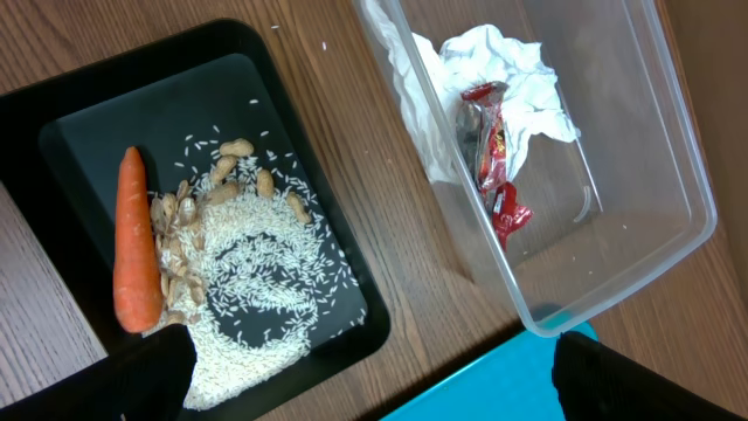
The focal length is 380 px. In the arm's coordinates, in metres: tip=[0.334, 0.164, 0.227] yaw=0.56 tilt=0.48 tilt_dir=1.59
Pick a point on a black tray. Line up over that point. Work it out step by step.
Black tray: at (59, 192)
Going straight down, the gripper lands at: (303, 239)
Gap right in the image ≈ -0.176 m
Gap up in the image ≈ 0.039 m
Image right, in the arm's axes = (cos(yaw), sin(yaw)) = (cos(0.56), sin(0.56)) = (0.847, 0.531)
Image up, in the arm's axes = (-sin(yaw), cos(yaw)) = (-0.531, 0.847)
Move = gap right × image right + gap up × image up = -0.176 × (0.847, 0.531) + 0.039 × (-0.531, 0.847) = (-0.170, -0.060) m
Goal = tip + move = (0.334, 0.164) + (-0.170, -0.060) = (0.164, 0.104) m
Length of the move = √((-0.170)² + (-0.060)²) = 0.180 m
Lined up to begin with (within 0.02 m)? 0.180 ≥ 0.02, so no
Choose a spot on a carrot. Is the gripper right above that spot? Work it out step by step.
Carrot: at (138, 298)
Going straight down, the gripper lands at: (303, 239)
Gap right in the image ≈ -0.118 m
Gap up in the image ≈ -0.037 m
Image right, in the arm's axes = (cos(yaw), sin(yaw)) = (cos(0.56), sin(0.56)) = (0.847, 0.531)
Image up, in the arm's axes = (-sin(yaw), cos(yaw)) = (-0.531, 0.847)
Move = gap right × image right + gap up × image up = -0.118 × (0.847, 0.531) + (-0.037) × (-0.531, 0.847) = (-0.080, -0.094) m
Goal = tip + move = (0.334, 0.164) + (-0.080, -0.094) = (0.254, 0.070) m
Length of the move = √((-0.080)² + (-0.094)²) = 0.123 m
Lined up (within 0.02 m)? 0.123 ≥ 0.02, so no
